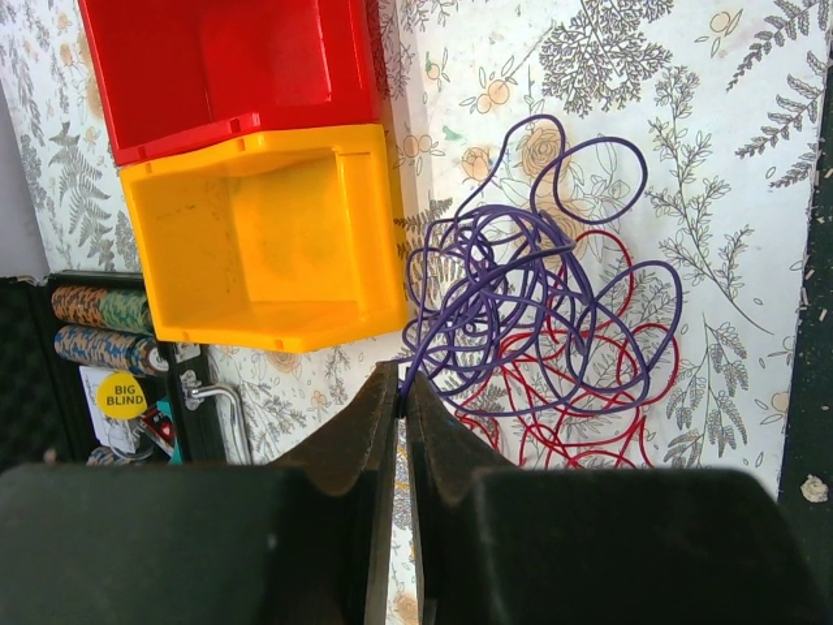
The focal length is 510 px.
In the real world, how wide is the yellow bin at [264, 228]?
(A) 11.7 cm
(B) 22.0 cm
A
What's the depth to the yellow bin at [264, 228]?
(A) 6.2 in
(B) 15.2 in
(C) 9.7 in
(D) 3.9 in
B
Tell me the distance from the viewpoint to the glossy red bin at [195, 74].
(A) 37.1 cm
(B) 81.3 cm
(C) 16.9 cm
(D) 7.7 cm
A
